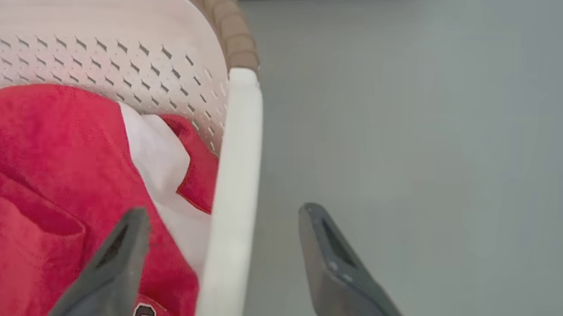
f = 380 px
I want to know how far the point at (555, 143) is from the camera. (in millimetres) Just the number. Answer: 274
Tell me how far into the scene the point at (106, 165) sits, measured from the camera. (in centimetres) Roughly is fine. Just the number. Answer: 20
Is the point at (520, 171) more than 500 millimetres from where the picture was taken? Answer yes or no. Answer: No
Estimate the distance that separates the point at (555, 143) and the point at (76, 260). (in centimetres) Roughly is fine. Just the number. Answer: 31
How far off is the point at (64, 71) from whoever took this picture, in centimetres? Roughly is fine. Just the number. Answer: 20
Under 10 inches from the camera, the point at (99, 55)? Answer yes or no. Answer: Yes
